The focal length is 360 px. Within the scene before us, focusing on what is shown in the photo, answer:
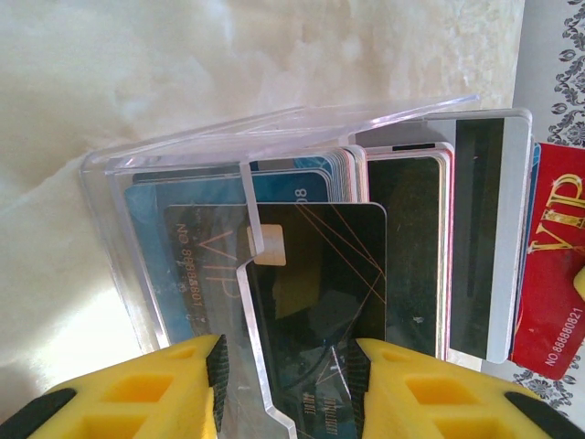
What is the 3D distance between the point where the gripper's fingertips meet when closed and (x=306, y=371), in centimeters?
0.9

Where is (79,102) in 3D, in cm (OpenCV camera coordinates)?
(-5.3, -3.1, 9.2)

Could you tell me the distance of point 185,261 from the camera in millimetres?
95

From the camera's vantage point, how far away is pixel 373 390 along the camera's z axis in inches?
2.83

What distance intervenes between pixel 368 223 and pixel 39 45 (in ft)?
0.286

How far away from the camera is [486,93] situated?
348mm

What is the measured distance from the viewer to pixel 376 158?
103 mm

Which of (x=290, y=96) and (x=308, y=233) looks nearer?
(x=308, y=233)

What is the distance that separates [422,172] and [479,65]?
11.36 inches

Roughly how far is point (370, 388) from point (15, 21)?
0.112 meters

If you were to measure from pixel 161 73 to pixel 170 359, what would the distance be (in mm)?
81

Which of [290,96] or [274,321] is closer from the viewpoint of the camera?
[274,321]

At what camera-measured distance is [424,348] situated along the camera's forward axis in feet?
0.396

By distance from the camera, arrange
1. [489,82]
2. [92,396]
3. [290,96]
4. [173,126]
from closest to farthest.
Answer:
1. [92,396]
2. [173,126]
3. [290,96]
4. [489,82]

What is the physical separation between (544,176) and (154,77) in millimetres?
126

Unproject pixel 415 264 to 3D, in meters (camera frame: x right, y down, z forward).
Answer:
(0.040, 0.013, 0.110)

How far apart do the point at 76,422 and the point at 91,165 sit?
0.214 feet

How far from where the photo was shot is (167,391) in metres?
0.063

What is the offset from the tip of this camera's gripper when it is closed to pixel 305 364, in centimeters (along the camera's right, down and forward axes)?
(0.4, 0.4, 0.3)

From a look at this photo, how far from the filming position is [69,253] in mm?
95

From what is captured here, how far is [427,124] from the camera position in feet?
0.391

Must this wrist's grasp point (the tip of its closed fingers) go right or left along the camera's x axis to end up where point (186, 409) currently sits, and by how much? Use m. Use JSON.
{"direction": "left", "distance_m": 0.018}

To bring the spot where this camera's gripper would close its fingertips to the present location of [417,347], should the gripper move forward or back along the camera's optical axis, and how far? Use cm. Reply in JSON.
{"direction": "forward", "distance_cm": 2.7}

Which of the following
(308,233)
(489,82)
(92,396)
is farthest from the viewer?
(489,82)

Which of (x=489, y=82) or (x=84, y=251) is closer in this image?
(x=84, y=251)

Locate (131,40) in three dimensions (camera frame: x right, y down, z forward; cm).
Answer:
(-4.3, -5.0, 9.9)

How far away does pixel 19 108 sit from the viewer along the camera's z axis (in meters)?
0.083
